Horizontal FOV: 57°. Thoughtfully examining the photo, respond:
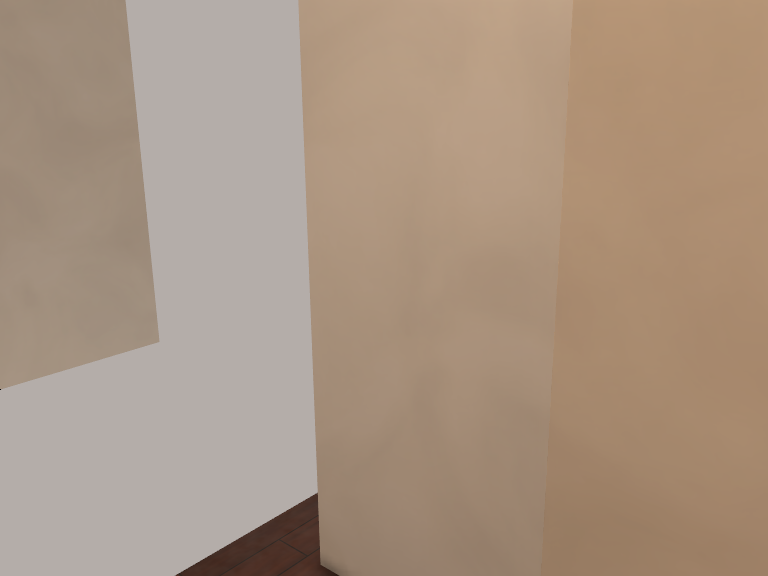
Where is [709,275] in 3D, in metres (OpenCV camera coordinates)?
(0.320, -0.012, 0.700)

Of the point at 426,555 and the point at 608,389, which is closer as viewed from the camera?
the point at 608,389

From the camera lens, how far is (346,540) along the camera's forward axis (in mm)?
1369

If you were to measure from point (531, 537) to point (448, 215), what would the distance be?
50.1 cm

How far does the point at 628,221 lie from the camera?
0.74 meters

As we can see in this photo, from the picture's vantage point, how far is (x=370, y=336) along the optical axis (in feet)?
3.97

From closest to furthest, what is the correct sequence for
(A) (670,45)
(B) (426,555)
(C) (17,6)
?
(A) (670,45) < (B) (426,555) < (C) (17,6)

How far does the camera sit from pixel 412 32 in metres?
1.02

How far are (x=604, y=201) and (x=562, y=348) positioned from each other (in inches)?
7.02

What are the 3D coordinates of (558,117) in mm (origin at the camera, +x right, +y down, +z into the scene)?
(222, -217, 907)

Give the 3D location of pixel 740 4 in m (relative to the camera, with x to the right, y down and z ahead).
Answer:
(0.317, -0.252, 0.634)

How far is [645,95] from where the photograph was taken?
0.70m

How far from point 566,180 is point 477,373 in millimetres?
392

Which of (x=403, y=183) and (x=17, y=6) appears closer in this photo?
(x=403, y=183)

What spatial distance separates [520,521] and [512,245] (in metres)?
0.42

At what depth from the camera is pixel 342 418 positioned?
1302 mm

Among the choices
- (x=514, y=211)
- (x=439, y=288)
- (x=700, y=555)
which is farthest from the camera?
(x=439, y=288)

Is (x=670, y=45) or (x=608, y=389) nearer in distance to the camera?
(x=670, y=45)

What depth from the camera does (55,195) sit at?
7.711ft

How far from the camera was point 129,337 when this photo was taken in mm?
2646

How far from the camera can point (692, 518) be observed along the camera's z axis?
76.5 centimetres

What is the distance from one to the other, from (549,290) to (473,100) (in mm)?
281

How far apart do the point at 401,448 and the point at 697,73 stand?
773 millimetres
